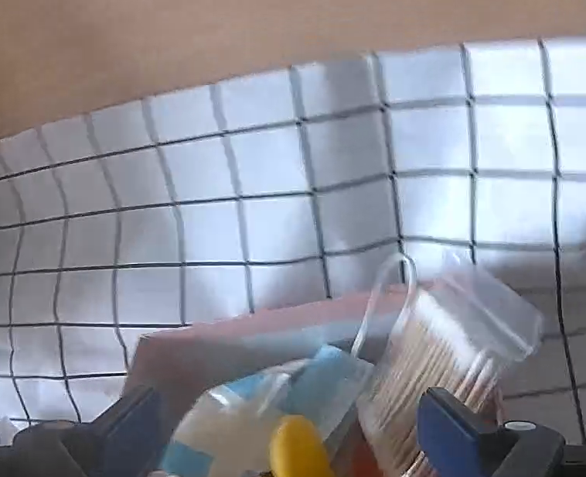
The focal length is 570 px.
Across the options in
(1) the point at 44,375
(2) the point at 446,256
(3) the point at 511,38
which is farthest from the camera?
(1) the point at 44,375

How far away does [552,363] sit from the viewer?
272 mm

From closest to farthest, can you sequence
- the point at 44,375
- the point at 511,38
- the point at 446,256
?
1. the point at 511,38
2. the point at 446,256
3. the point at 44,375

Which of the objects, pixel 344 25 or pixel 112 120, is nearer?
pixel 344 25

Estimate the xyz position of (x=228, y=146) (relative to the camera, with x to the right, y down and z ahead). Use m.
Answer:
(-0.035, -0.050, 0.310)

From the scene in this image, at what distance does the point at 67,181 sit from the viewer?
14.18 inches

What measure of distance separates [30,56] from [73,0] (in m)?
0.05

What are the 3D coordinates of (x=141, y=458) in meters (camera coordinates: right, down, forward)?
(-0.031, 0.045, 0.109)

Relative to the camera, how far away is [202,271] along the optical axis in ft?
1.11

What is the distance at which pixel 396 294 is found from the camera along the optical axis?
0.929ft

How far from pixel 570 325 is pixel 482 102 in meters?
0.13

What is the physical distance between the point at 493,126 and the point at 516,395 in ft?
0.44

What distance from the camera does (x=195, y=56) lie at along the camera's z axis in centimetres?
30.2

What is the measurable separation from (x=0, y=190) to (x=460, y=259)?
0.32m

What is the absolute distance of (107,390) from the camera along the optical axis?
351 millimetres

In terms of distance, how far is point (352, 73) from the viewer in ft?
0.94

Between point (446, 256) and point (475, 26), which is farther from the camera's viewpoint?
point (446, 256)

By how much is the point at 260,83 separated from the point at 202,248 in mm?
102

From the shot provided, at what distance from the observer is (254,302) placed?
0.33m

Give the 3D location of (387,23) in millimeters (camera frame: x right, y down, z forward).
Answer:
(47, -107, 271)

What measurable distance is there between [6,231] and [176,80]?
18.6 cm

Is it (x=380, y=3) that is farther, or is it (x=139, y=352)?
(x=139, y=352)

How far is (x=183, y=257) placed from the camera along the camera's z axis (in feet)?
1.12
